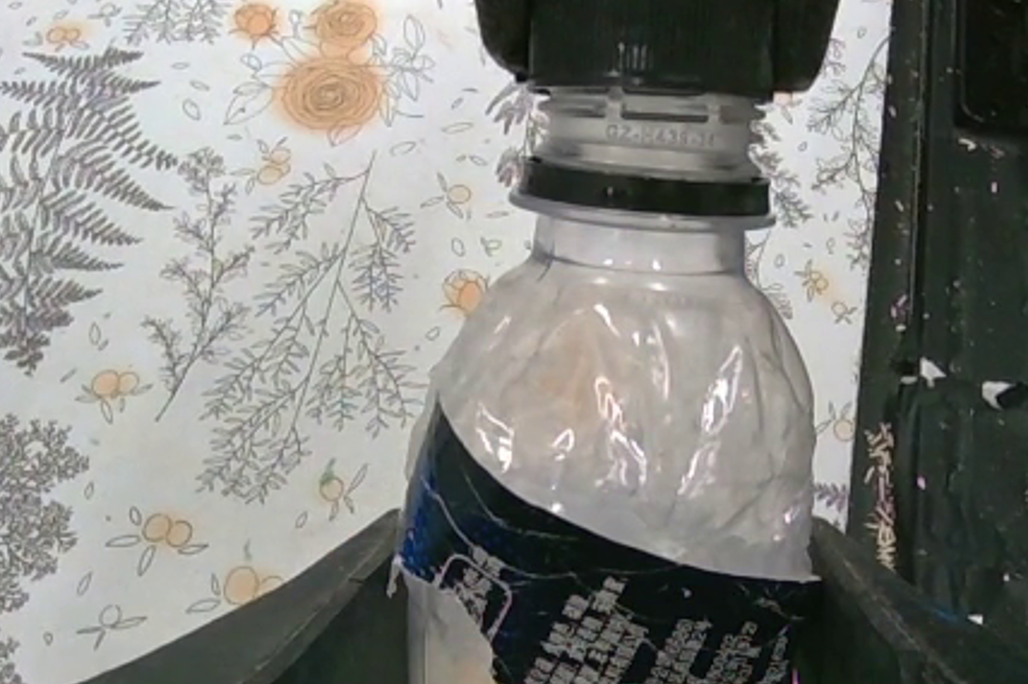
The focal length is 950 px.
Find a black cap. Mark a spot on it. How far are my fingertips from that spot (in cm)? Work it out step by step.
Where the fingertips would meet: pixel (608, 535), depth ≈ 14.9 cm
Black cap: pixel (654, 30), depth ≈ 9.7 cm
Ahead = object depth - fingertip depth = 9.7 - 14.9 = -5.2 cm
Right of the fingertips ≈ 0.5 cm
Down from the fingertips ≈ -5.8 cm
Total distance = sqrt(ahead^2 + right^2 + down^2) = sqrt((-5.2)^2 + 0.5^2 + (-5.8)^2) = 7.8 cm
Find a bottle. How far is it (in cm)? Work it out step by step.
Pixel: (613, 447)
Edges: (405, 534), (808, 555)
Size in the image = sqrt((808 - 405)^2 + (555 - 534)^2) = 404 px
Actual size ≈ 4.7 cm
Depth = focal length * actual size / size in the image = 950 * 4.7 / 404 = 11.1 cm
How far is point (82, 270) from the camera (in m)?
0.354
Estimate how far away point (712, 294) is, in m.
0.107
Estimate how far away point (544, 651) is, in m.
0.104
